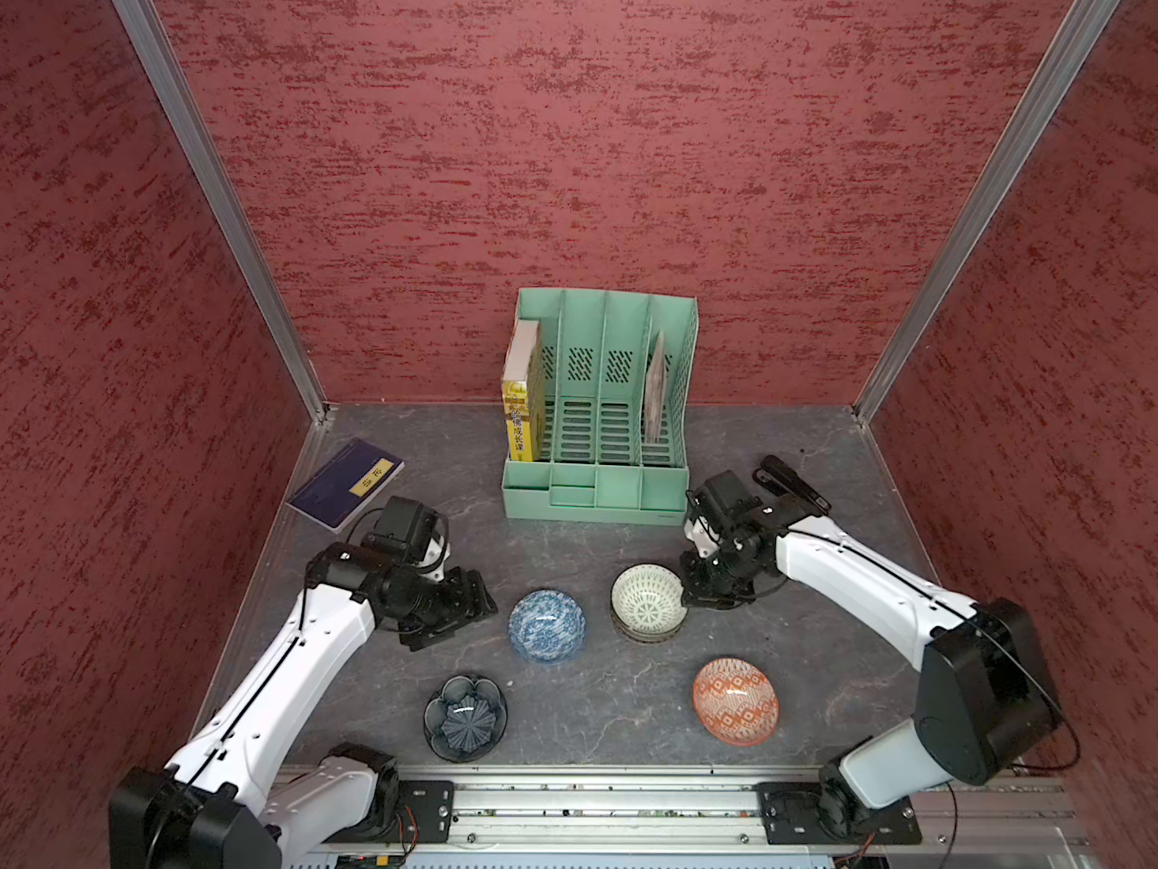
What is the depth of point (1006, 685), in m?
0.472
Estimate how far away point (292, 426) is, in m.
1.178
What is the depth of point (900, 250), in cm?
99.0
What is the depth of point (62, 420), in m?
0.636
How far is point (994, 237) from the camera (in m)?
0.903
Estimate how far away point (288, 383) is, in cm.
116.8
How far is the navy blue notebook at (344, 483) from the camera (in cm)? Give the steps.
Edge pixels: (308, 520), (381, 446)
Real size ≈ 19.8 cm
Size in pixels = √((381 − 308)² + (520 − 446)²) = 104 px
Focal length ≈ 570 px
Depth = focal length × real size / size in pixels = 570 × 19.8 / 104 = 108.5 cm
